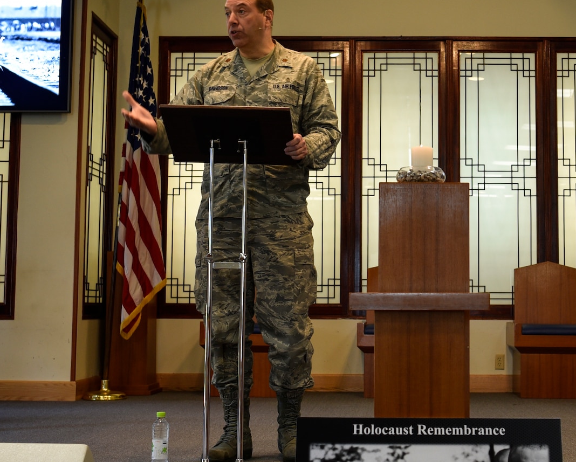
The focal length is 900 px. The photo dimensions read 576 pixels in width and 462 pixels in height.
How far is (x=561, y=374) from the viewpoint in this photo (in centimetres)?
597

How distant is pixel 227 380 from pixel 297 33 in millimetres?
4107

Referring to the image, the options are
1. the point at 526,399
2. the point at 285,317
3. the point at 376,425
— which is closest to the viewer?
the point at 376,425

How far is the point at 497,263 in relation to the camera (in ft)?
21.5

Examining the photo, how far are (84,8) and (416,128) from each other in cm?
250

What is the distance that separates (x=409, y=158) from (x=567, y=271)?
1.47 m

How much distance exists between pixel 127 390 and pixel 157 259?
3.09 ft

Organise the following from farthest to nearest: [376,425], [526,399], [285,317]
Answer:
[526,399] → [285,317] → [376,425]

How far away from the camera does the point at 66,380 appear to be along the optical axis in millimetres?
6084

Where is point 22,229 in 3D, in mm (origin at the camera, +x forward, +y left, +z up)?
(6223, 1775, 11)

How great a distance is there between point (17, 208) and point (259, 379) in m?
2.00

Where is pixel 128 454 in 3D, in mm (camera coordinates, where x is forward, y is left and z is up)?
(3679, 632, -889)

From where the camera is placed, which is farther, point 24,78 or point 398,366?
point 24,78

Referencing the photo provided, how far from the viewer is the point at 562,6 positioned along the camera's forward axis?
6573 mm

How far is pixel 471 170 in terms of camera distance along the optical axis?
21.7ft

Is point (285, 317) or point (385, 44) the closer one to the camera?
point (285, 317)

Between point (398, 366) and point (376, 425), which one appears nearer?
point (376, 425)

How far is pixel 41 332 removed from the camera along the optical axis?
6138 mm

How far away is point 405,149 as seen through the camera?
6689 millimetres

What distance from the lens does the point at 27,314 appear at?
6156mm

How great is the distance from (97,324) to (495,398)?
113 inches

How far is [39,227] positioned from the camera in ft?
20.4

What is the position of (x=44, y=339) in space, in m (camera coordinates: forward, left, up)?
(6.13, 1.60, -0.72)
